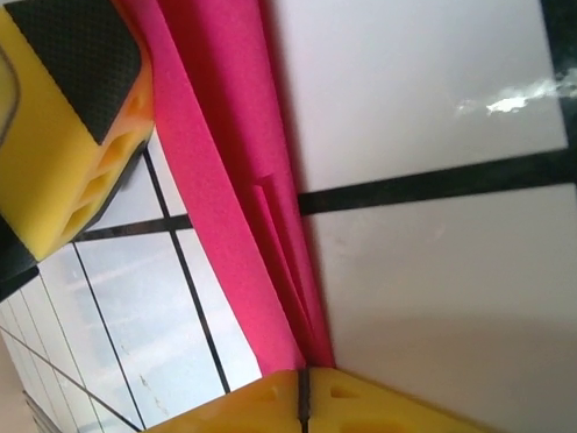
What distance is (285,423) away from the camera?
0.069 m

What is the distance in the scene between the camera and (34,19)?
0.081m

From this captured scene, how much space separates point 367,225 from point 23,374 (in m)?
0.638

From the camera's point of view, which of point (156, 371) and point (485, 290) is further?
point (156, 371)

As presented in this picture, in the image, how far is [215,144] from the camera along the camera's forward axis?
8.4 cm

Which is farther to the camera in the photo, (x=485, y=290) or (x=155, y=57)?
(x=155, y=57)

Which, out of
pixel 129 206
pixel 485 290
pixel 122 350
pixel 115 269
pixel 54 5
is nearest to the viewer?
pixel 485 290

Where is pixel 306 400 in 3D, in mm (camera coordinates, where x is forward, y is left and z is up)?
(74, -3, -30)

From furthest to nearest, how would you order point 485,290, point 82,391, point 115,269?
point 82,391 → point 115,269 → point 485,290

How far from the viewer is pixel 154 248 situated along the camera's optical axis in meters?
0.138

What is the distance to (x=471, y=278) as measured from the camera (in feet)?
0.201

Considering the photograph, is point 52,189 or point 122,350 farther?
point 122,350

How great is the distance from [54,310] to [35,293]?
0.139 ft

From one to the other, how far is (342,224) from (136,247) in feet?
0.303

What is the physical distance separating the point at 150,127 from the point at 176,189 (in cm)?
1.6

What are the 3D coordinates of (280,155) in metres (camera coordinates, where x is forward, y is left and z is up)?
(0.077, 0.001, 0.010)

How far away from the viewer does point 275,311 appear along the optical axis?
9.0 centimetres

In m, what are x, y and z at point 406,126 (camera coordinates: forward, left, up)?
(0.061, -0.016, 0.012)

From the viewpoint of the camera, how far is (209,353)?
0.433 feet

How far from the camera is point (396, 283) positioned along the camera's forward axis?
0.234 ft

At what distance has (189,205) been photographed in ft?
0.333

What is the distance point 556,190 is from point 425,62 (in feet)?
0.071

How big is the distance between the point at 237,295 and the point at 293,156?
36 millimetres
